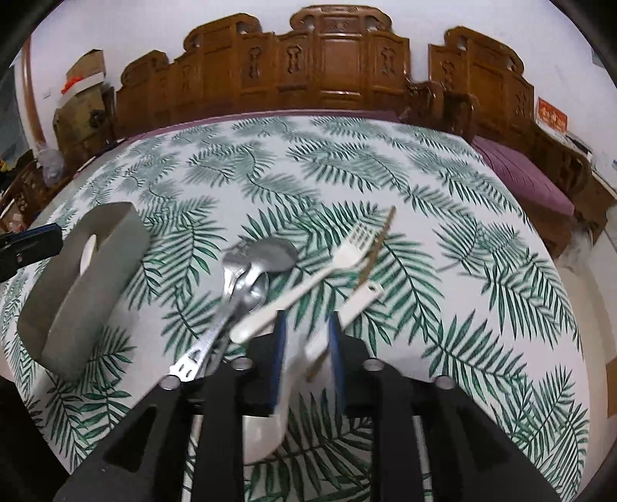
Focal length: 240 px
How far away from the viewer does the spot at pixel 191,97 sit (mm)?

1103 millimetres

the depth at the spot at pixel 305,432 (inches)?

4.8 inches

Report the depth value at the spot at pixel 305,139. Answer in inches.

16.9 inches

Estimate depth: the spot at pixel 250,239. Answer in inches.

9.4 inches

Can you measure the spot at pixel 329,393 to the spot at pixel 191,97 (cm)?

164.6 centimetres

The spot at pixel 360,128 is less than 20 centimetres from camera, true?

Nope

